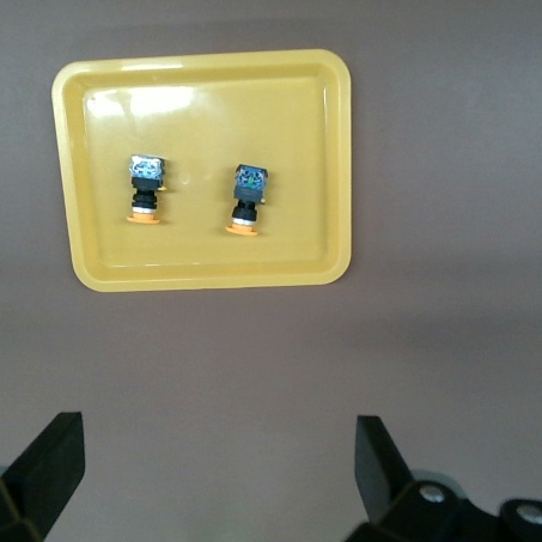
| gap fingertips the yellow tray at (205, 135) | 44cm |
